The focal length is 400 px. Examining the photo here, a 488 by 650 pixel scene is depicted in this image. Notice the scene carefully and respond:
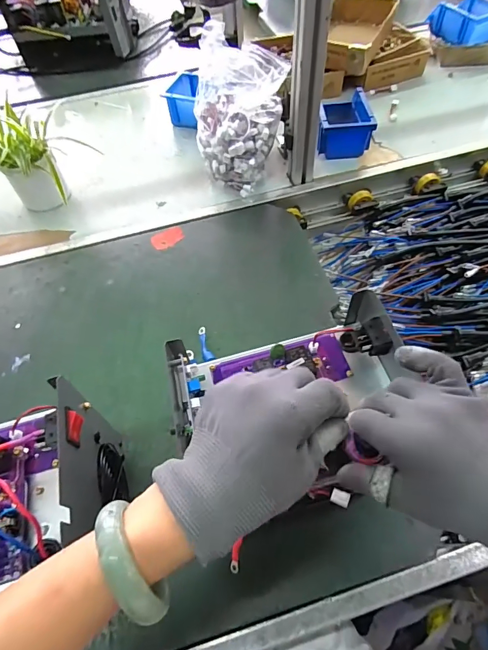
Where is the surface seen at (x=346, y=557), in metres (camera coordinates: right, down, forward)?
(0.109, 0.249, 0.429)

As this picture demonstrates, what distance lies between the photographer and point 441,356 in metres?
0.31

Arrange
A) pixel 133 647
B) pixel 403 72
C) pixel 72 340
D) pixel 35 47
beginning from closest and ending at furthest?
1. pixel 133 647
2. pixel 72 340
3. pixel 403 72
4. pixel 35 47

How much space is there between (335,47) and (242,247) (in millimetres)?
513

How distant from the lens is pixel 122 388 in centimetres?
57.3

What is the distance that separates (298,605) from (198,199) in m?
0.66

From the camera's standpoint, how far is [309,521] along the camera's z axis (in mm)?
451

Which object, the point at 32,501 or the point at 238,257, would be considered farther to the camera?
the point at 238,257

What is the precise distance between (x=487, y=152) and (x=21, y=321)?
93.9 cm

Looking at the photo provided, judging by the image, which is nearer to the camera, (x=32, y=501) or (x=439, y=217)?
(x=32, y=501)

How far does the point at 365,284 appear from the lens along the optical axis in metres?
0.70

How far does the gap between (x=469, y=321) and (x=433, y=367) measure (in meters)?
0.40

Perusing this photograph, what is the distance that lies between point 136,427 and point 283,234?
40.5 cm

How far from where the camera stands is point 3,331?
0.62 meters

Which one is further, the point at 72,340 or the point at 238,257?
the point at 238,257

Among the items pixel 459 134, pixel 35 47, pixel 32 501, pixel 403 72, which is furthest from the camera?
pixel 35 47

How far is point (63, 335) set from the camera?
0.62m

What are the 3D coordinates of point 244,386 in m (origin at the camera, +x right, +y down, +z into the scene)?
(0.000, 0.040, 0.263)

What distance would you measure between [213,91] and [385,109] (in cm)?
40.7

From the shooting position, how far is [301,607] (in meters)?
0.42

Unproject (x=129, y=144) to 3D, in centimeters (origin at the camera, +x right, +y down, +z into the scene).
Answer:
(-25.1, -39.5, 87.8)

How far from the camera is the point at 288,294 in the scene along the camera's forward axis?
0.64m

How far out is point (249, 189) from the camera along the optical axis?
755 millimetres
